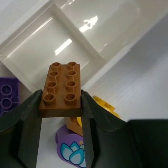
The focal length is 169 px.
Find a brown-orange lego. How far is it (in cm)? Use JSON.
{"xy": [61, 89], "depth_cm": 14.0}
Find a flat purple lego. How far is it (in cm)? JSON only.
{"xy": [5, 95], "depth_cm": 19.8}
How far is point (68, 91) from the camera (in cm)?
13.8
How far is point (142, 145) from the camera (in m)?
0.032
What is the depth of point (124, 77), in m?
0.245
